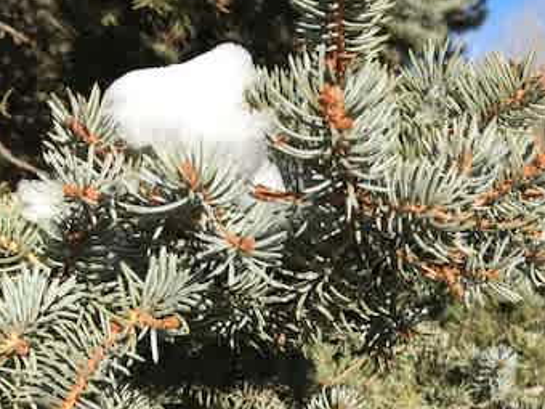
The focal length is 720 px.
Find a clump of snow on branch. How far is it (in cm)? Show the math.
Position in the image: (196, 111)
Edge pixels: (111, 85), (265, 133)
Size in the image = sqrt((265 - 111)**2 + (133 - 85)**2) = 161 px
True size ~ 9.0 cm
Distance = focal length * true size / size in the image = 720 * 9.0 / 161 = 40.2 cm
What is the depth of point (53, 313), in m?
0.400
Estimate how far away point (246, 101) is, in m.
0.405
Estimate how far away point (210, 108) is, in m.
0.398
